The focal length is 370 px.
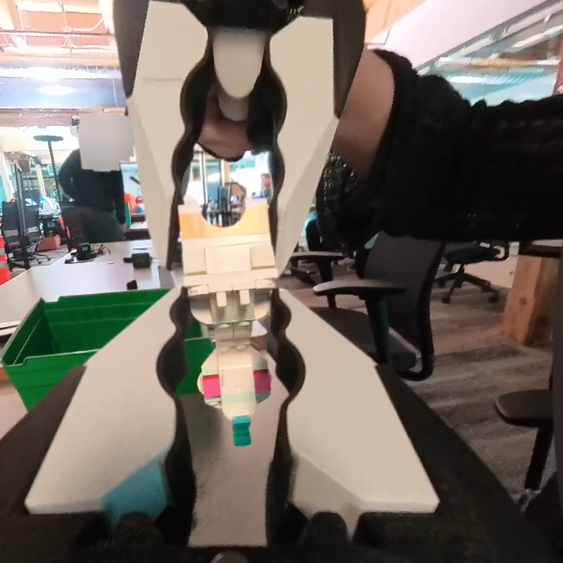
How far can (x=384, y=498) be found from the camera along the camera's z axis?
0.205 ft

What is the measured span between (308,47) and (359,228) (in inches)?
7.77

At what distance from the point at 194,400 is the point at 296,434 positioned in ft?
1.630

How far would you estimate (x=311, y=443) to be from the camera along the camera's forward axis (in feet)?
0.234

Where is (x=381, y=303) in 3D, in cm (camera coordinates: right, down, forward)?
(26.4, 6.9, 104.3)

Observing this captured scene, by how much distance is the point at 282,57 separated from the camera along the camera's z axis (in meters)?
0.153

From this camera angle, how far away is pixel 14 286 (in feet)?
3.976

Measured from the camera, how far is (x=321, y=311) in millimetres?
1597

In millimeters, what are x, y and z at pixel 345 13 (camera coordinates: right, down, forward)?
(23, -102, 162)

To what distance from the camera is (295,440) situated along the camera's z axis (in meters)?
0.071

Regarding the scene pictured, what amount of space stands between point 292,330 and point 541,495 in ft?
1.547

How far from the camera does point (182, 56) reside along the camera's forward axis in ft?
0.481

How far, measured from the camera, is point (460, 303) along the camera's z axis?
3.449 metres

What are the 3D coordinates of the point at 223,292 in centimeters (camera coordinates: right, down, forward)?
(-2.0, 0.5, 12.5)

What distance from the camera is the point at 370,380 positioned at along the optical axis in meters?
0.090

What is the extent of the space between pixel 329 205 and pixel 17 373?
0.443 metres
